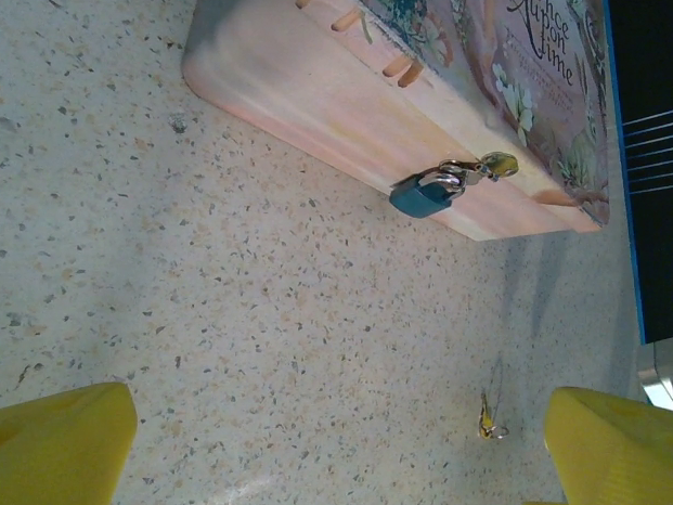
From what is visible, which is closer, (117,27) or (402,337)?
(117,27)

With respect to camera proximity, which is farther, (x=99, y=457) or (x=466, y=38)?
(x=466, y=38)

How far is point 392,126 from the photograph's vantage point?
0.566ft

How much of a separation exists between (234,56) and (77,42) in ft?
0.182

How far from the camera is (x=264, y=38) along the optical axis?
13.7 centimetres

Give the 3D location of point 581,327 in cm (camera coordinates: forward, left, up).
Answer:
(44.0, -25.6, -7.9)

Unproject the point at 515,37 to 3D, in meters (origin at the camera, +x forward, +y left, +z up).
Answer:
(0.193, -0.082, 0.099)

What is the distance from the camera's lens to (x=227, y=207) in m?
0.180

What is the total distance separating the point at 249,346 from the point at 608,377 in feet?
1.545

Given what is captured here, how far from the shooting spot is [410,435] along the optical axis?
0.244 meters

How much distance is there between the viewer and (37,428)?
0.225 feet

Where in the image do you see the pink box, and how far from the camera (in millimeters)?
(344, 79), 147 millimeters

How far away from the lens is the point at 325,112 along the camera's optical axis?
6.73 inches

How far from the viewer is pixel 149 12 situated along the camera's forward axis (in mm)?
165

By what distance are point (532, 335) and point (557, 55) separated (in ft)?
0.750

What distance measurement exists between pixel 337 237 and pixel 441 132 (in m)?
0.077

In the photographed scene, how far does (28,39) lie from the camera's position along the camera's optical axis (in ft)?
0.450

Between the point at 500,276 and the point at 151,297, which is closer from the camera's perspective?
the point at 151,297

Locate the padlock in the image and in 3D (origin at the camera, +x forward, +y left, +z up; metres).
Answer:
(425, 196), at (0.210, -0.044, 0.028)

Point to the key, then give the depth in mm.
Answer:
(487, 417), 301 mm
